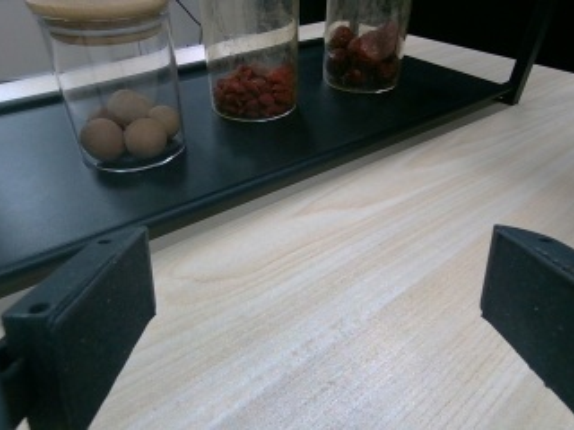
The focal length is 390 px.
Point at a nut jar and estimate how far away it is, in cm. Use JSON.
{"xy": [122, 99], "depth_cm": 19.9}
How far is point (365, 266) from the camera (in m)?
0.177
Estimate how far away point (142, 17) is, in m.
0.184
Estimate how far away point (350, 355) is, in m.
0.141
